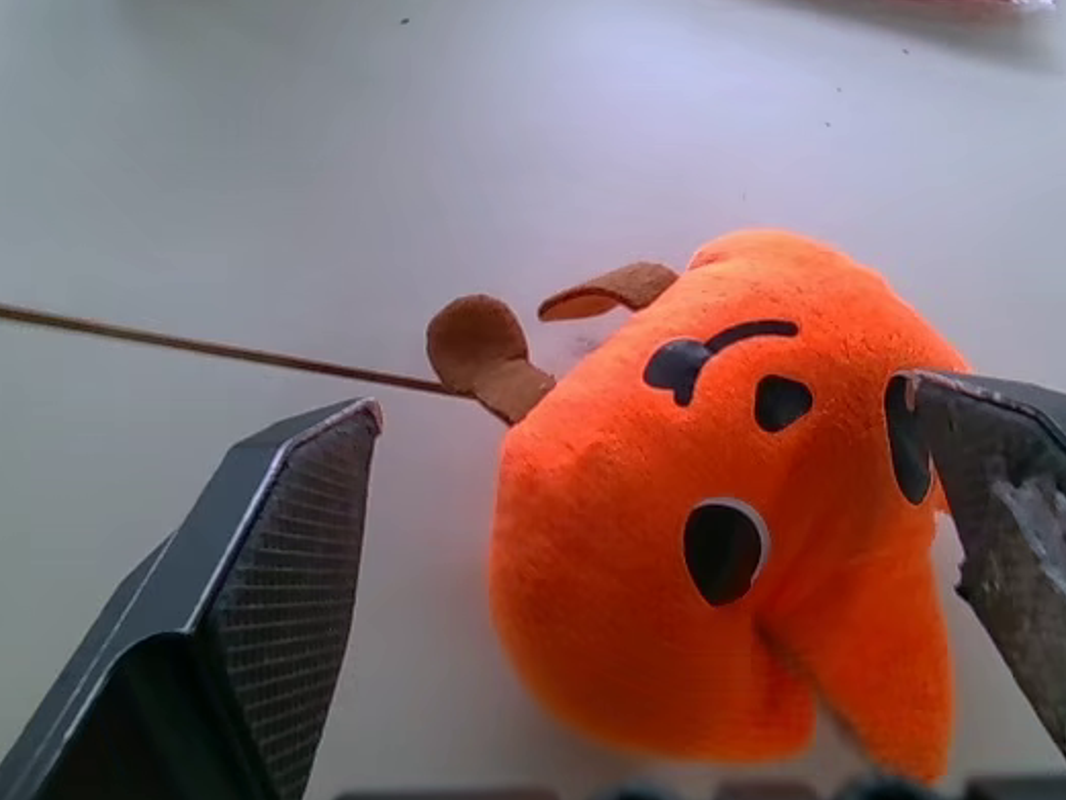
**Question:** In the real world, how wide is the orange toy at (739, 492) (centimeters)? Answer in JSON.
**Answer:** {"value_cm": 6}

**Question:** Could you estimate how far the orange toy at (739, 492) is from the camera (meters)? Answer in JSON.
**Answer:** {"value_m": 0.11}

